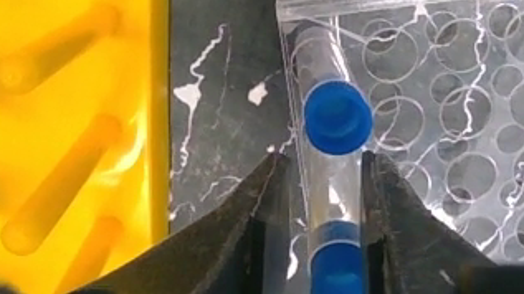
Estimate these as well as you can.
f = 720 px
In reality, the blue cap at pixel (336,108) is 1.3 centimeters wide.
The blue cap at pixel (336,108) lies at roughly 13.5 centimeters from the camera.
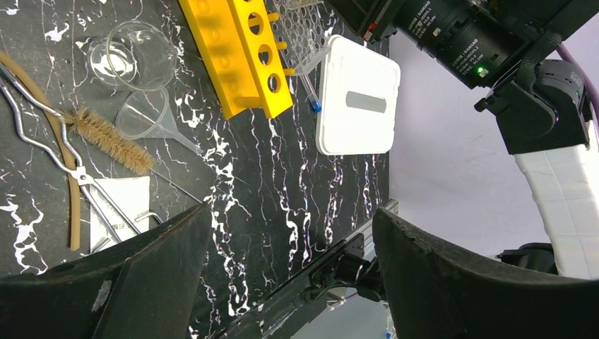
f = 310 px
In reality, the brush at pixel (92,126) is 2.5 centimeters wide.
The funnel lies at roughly 32.8 centimeters from the camera.
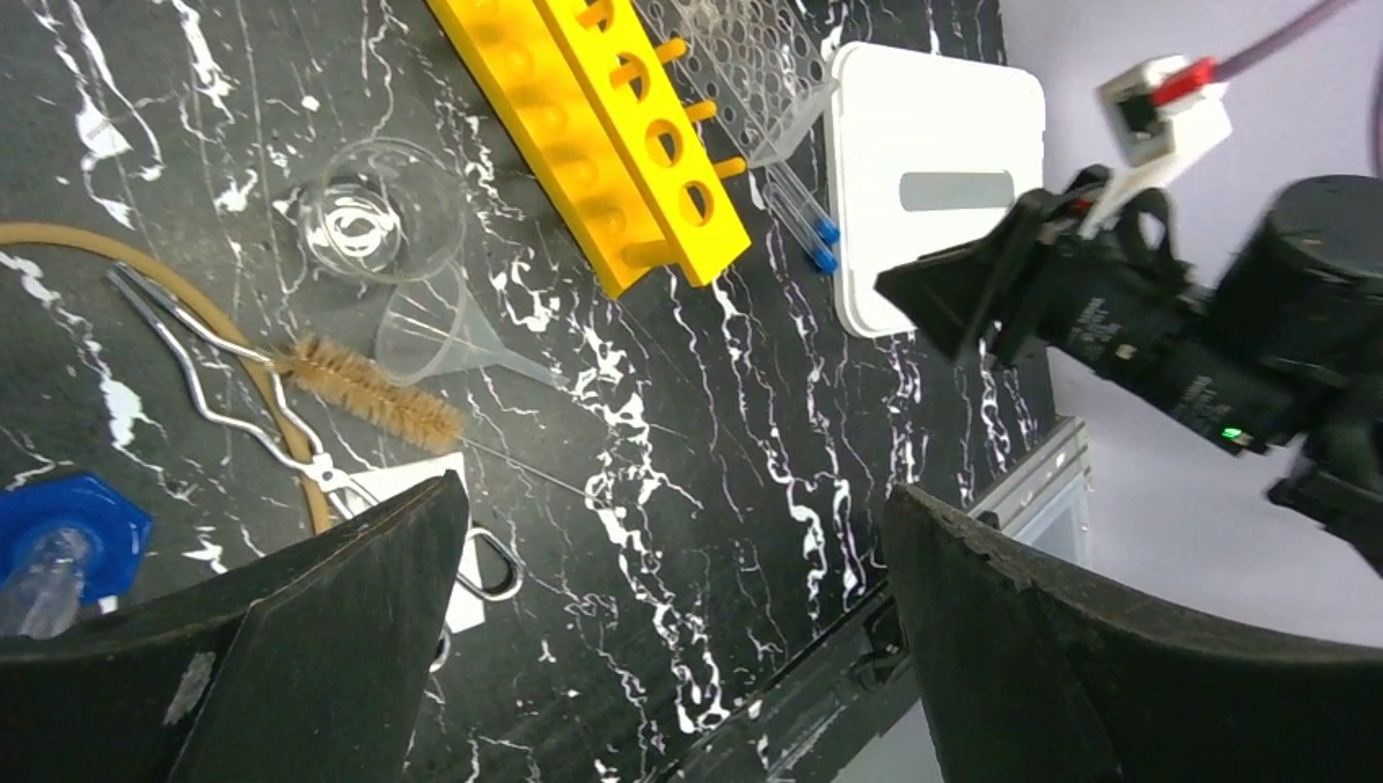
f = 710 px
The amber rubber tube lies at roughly 26.6 centimeters from the camera.
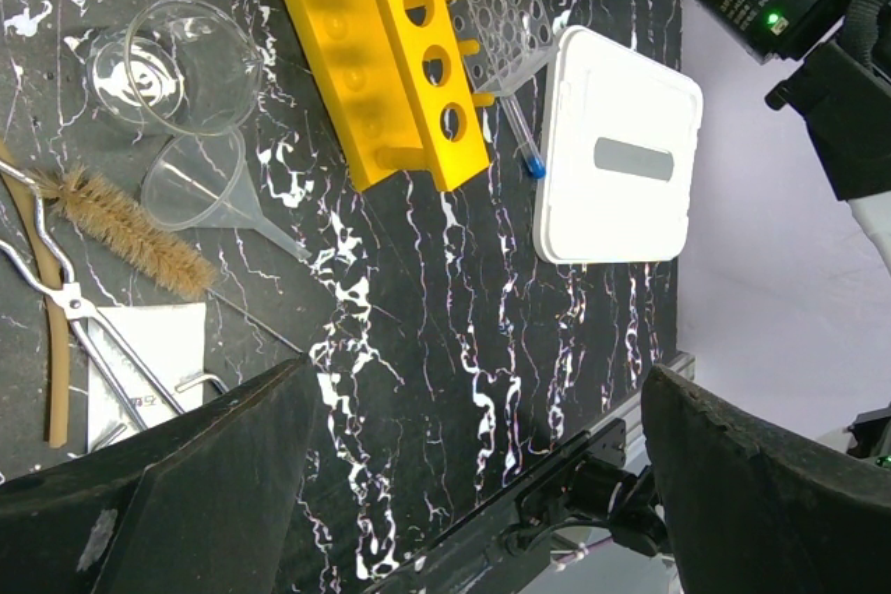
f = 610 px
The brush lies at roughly 28.2 centimeters from the camera.
